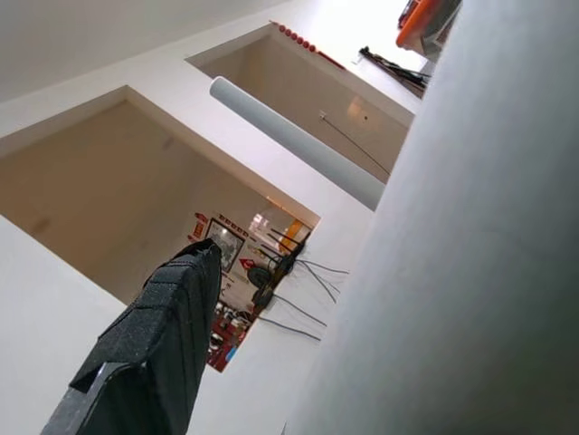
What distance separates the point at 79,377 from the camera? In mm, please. approx. 61 mm
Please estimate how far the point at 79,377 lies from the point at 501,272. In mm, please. approx. 77 mm
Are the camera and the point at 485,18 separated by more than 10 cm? no
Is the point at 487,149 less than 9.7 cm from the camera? yes
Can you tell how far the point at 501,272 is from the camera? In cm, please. approx. 6.8 cm
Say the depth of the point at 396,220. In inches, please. approx. 3.5 in
